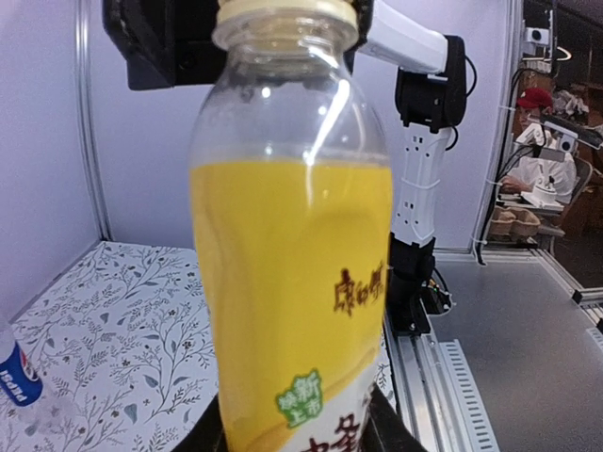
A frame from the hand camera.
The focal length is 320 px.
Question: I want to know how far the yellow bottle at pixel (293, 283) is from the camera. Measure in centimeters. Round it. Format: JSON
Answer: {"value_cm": 5}

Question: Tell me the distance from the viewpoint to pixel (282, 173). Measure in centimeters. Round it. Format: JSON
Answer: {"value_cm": 5}

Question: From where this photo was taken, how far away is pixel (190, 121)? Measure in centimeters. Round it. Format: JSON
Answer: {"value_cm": 69}

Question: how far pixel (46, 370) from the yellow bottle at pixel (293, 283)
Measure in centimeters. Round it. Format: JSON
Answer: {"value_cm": 57}

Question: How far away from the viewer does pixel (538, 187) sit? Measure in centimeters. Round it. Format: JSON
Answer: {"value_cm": 110}

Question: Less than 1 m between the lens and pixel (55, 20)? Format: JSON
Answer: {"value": true}

